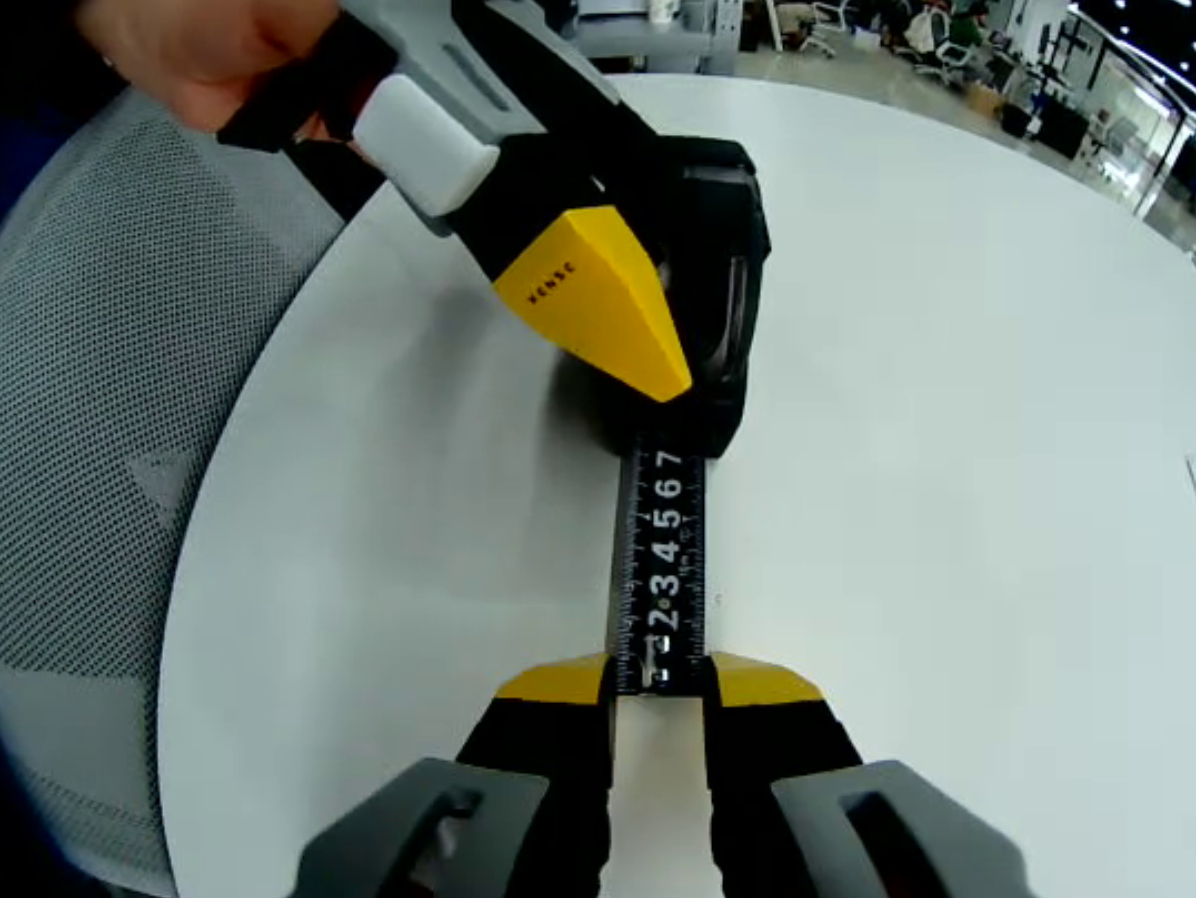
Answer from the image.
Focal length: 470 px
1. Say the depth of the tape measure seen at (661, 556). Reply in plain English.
Somewhere near 12.5 cm.
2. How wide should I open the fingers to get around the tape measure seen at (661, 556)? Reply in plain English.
Around 2.3 cm, I'd say.
